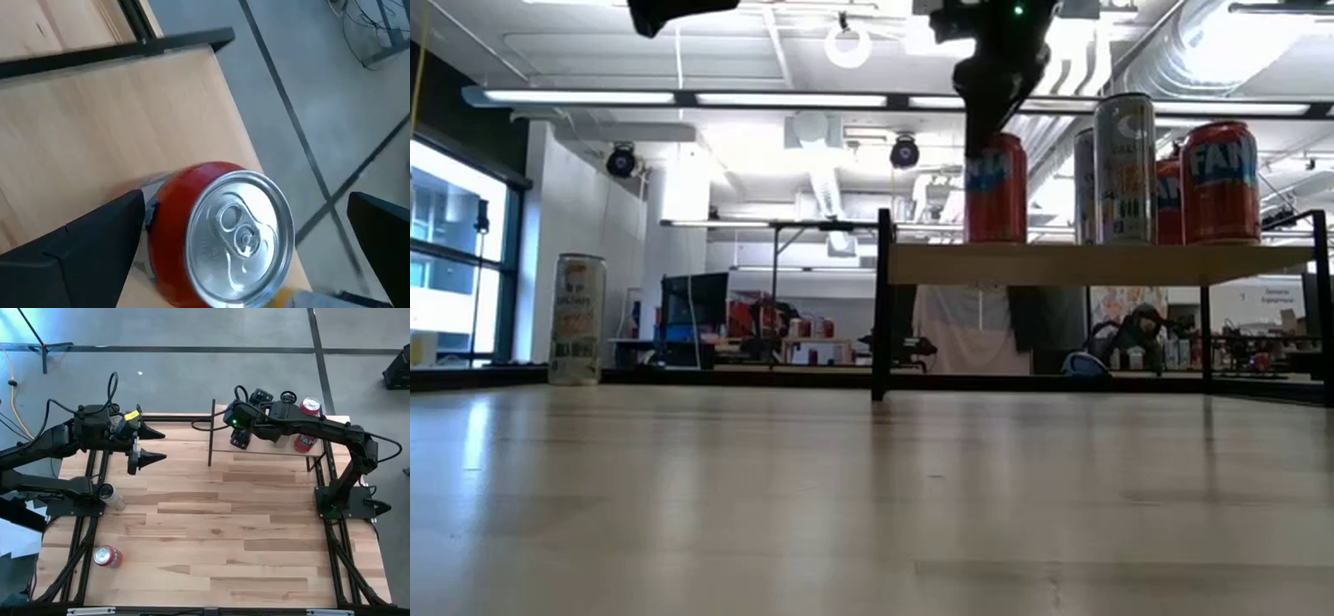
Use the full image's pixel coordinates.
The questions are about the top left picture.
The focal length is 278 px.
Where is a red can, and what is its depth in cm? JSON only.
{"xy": [235, 235], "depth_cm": 10.3}
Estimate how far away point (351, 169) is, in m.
2.221
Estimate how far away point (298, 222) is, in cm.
176.2
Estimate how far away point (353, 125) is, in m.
2.332
